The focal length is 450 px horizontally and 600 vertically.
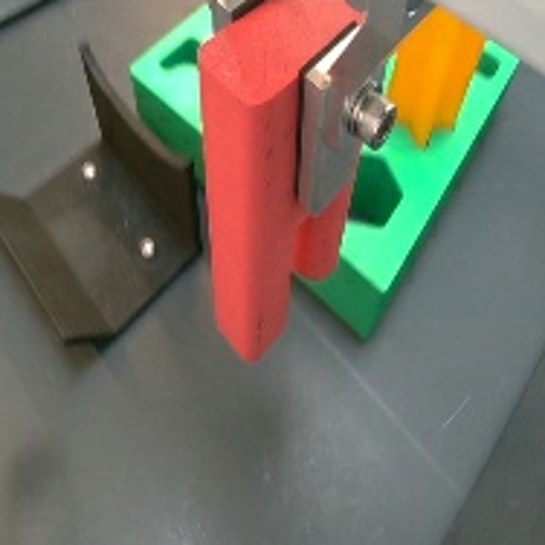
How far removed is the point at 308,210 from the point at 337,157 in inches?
0.61

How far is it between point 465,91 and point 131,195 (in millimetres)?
247

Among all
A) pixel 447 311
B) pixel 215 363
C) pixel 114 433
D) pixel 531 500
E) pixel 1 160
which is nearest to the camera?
pixel 531 500

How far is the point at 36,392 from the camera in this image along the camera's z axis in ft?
0.937

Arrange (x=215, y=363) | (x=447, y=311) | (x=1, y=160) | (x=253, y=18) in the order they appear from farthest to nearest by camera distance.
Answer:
(x=1, y=160), (x=447, y=311), (x=215, y=363), (x=253, y=18)

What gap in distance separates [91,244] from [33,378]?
0.077 m

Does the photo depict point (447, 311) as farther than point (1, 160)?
No

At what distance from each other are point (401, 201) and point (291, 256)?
15.5cm

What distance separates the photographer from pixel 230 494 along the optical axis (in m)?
0.269

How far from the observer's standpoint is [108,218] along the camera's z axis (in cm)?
33.4

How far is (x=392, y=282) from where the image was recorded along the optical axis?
0.281 meters

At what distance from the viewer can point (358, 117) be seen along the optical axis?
0.119m

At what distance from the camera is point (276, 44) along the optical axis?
0.404 feet

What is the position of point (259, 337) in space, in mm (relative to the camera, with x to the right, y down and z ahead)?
(-5, 20, 185)

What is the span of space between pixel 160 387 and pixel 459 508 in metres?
0.189

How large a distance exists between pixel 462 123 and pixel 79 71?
1.097 feet

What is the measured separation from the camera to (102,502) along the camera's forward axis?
0.262 meters

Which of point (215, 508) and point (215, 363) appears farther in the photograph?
point (215, 363)

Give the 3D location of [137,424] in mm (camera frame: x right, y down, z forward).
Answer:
(-83, 70, 281)

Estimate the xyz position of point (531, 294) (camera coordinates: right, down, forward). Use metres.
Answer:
(0.192, 0.012, 0.335)

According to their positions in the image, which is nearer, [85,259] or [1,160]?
[85,259]

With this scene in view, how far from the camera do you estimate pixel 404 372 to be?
30.5 centimetres

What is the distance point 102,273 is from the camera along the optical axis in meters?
0.314
